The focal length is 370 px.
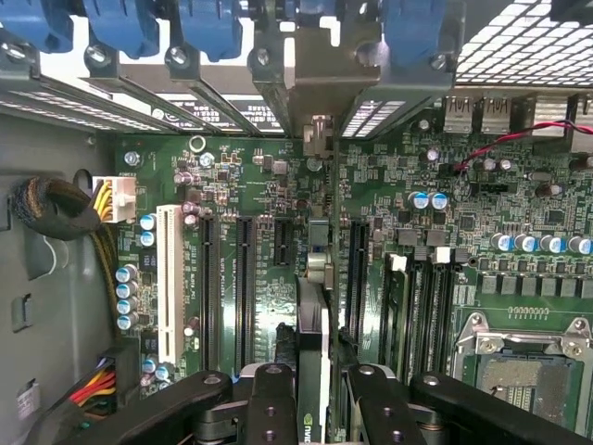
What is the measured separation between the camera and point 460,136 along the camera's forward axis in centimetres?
18.8

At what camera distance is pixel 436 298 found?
199 mm

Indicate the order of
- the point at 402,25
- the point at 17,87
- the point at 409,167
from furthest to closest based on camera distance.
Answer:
the point at 409,167, the point at 17,87, the point at 402,25

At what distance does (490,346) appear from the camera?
19.8cm

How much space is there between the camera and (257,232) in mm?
201

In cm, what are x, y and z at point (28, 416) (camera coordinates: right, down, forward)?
(-11.6, 8.3, 15.7)

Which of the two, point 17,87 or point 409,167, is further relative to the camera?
point 409,167

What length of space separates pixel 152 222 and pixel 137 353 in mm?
77

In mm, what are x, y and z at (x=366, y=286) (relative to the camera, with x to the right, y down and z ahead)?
(39, 33, 200)

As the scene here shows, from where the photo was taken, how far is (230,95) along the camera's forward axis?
0.109 metres

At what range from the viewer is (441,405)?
0.298 feet

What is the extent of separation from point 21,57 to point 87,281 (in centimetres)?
13.4

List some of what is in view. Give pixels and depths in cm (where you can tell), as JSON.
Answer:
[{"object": "empty CPU socket", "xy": [523, 372], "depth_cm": 20.1}, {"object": "gpu", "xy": [312, 321]}, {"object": "green motherboard", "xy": [264, 278], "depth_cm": 20.4}]

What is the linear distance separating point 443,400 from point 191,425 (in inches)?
2.47

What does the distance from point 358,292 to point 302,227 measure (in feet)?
0.154

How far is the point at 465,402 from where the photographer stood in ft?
0.289

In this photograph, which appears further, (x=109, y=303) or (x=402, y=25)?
(x=109, y=303)

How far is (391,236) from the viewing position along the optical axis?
0.198 meters
